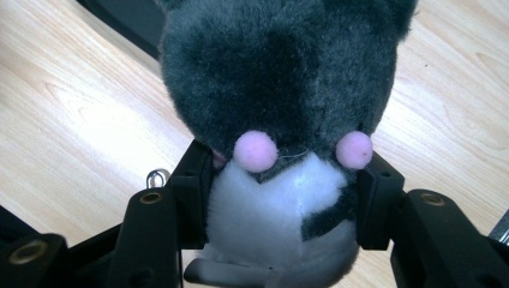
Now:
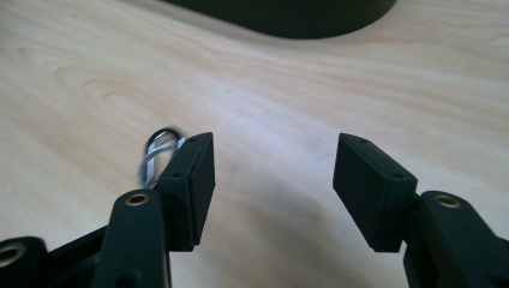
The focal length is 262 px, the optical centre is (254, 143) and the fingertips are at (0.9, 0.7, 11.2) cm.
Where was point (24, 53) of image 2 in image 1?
[49, 88]
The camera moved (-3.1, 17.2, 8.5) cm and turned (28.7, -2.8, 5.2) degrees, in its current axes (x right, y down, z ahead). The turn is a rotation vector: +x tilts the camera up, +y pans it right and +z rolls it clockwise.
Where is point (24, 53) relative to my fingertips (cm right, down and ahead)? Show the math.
In image 1: (49, 88)
Lens distortion: small
Without the rotation = (49, 88) rotated by (-28.7, 2.8, -5.2) degrees = (63, 241)
Parallax in y = 241 - 53 = 188 px
Pixels from centre = 241 - 143 = 98 px
Depth = (focal length · move down - pixels from centre · move ahead) / parallax = (262 · 17.2 - 98 · 8.5) / 188 = (4506.4 - 833) / 188 = 3673.4 / 188 = 19.5 cm
Right of the camera = (x - centre x) · depth / focal length = (24 - 254) · 19.5 / 262 = -17.1 cm
Down from the camera = (y - centre y) · depth / focal length = (53 - 143) · 19.5 / 262 = -6.7 cm
Offset = (right, down, depth) - fingertips = (-17.1, -6.7, 19.5) - (0.9, 0.7, 11.2) = (-18.0, -7.4, 8.3) cm
Is that point where the fingertips would close? no
